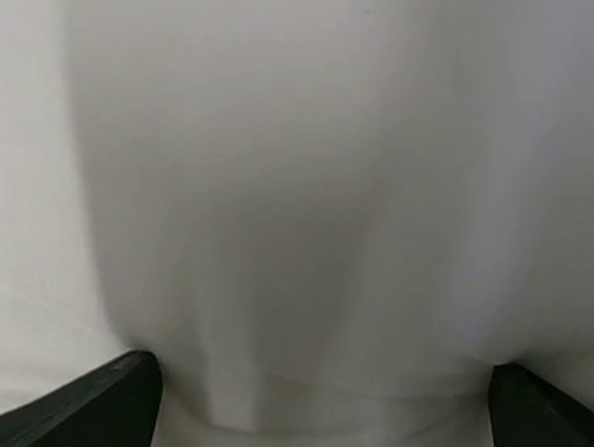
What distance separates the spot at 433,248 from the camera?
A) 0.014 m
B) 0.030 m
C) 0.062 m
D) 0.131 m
D
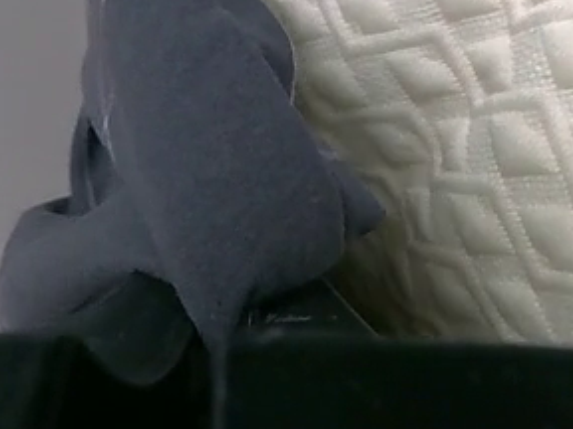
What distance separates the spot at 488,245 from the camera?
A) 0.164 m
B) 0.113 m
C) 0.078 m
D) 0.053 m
B
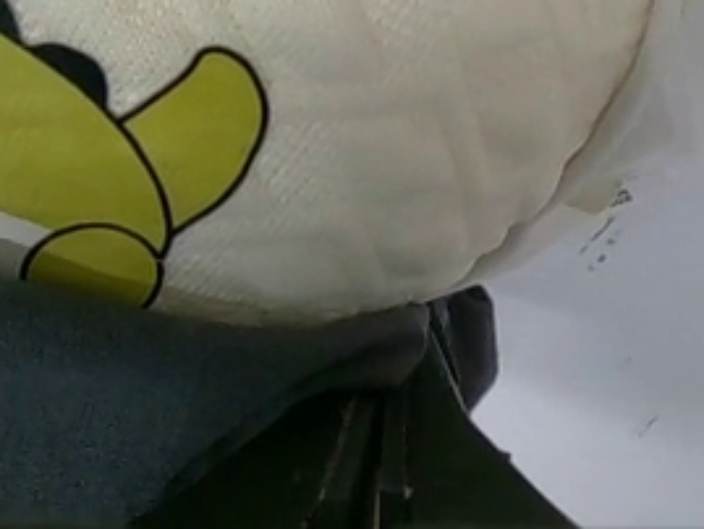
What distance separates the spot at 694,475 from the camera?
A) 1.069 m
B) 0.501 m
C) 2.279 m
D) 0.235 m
D
